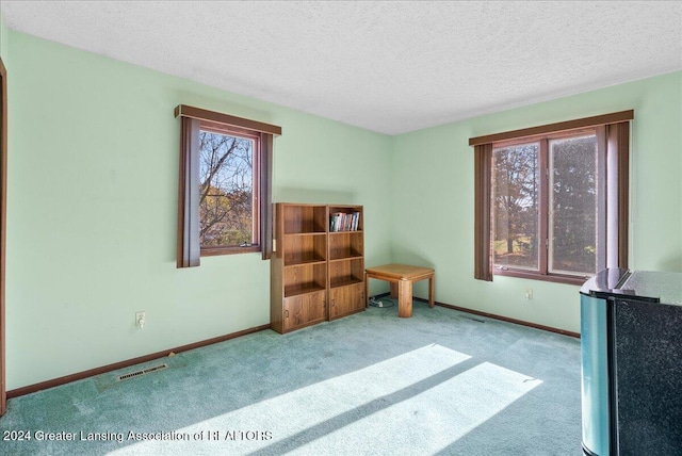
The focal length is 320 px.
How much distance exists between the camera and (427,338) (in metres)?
3.19

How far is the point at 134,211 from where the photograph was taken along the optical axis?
2.61 m

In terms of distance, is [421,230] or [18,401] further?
[421,230]

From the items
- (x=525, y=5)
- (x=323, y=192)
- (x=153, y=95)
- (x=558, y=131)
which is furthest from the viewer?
(x=323, y=192)

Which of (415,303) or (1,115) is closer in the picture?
(1,115)

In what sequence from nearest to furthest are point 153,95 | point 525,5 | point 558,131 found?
point 525,5
point 153,95
point 558,131

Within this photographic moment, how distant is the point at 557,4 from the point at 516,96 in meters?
1.53

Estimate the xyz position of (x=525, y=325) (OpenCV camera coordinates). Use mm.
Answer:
(2010, 1060, 3529)

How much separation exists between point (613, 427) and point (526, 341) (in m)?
2.27

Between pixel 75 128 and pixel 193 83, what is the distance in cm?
100

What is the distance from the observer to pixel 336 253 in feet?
13.5

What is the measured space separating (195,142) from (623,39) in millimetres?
3304

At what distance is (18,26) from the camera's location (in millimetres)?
2090

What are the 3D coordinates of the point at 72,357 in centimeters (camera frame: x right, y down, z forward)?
(-195, 94, 236)

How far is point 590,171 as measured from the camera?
314 centimetres

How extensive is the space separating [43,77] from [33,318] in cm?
165

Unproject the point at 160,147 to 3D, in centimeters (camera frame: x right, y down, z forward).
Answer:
(-152, -68, 274)

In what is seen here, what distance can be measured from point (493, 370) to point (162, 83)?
3571 millimetres

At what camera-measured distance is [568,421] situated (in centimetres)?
188

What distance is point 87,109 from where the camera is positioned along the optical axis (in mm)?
2398

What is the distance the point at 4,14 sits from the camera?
197 cm

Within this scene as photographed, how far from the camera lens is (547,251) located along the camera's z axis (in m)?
3.42
